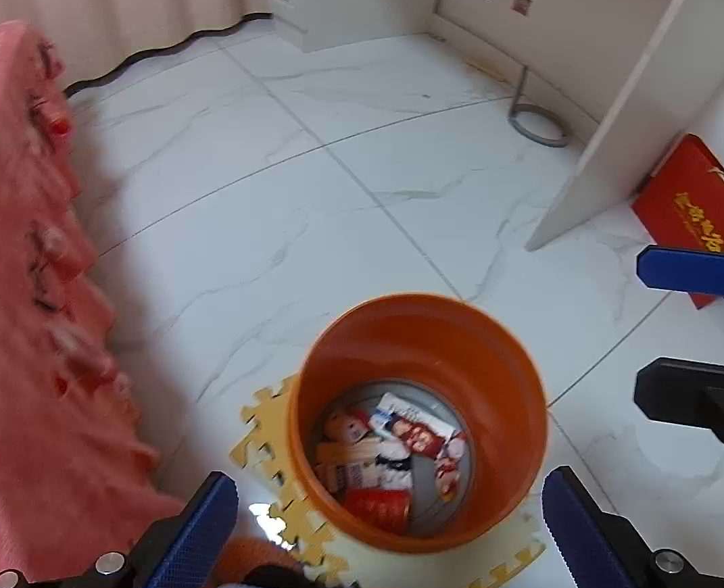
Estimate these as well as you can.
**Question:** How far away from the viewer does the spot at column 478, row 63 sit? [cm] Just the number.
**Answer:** 132.9

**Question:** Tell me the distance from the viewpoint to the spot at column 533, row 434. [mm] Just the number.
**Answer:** 334

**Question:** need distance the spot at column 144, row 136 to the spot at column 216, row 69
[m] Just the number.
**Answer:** 0.386

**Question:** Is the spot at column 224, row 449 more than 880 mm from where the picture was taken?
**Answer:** No.

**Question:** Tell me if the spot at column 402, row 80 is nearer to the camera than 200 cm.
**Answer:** Yes.

